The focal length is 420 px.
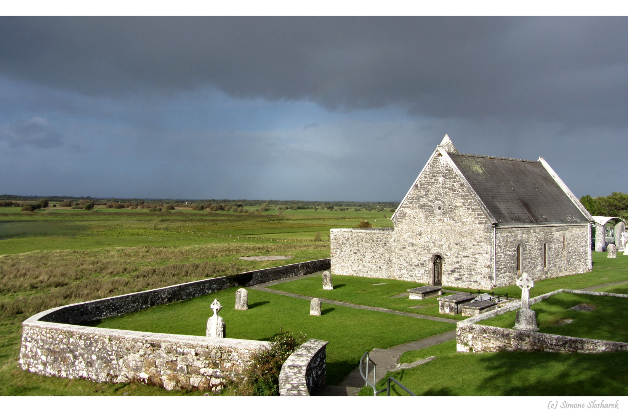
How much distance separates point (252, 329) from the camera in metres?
17.1

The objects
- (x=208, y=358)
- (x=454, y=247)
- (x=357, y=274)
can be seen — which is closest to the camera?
(x=208, y=358)

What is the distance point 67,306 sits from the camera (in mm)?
16297

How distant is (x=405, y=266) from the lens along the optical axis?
1102 inches

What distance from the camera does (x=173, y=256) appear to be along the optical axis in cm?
4822

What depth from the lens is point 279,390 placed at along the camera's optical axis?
28.3 ft

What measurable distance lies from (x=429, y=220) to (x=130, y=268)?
27291mm

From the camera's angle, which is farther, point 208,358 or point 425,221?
point 425,221

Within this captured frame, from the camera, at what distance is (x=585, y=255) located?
29.1 meters

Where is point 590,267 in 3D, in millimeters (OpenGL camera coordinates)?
(19276, -4270, -29109)

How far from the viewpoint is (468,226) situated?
2495 centimetres

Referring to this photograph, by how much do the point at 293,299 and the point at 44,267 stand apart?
26807mm

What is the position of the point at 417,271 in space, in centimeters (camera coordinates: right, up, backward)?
(679, -427, -2738)

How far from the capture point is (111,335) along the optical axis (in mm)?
11508

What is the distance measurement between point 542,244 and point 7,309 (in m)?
31.3

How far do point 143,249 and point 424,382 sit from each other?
50254 mm

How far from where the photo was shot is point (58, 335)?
12.3m

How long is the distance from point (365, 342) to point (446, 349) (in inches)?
117

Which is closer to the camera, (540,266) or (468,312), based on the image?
(468,312)

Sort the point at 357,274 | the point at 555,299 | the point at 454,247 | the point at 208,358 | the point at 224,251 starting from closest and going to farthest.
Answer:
the point at 208,358, the point at 555,299, the point at 454,247, the point at 357,274, the point at 224,251

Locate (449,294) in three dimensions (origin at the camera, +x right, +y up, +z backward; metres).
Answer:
(7.49, -4.88, -23.06)

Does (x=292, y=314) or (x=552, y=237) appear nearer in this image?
(x=292, y=314)

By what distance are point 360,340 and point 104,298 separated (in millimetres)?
11367
